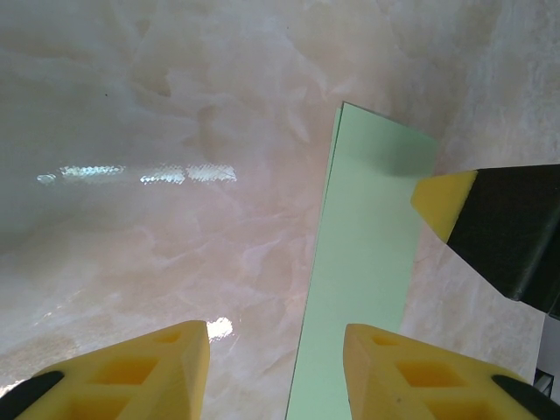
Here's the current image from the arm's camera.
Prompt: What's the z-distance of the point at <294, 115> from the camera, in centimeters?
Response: ~16.0 cm

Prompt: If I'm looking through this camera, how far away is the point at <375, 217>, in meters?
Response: ~0.210 m

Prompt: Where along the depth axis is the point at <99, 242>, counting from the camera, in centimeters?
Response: ~11.8 cm

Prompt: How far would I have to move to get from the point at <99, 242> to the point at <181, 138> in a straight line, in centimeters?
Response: ~4.7 cm

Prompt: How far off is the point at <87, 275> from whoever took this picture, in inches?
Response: ~4.6 in

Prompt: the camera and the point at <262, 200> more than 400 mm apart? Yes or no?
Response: No

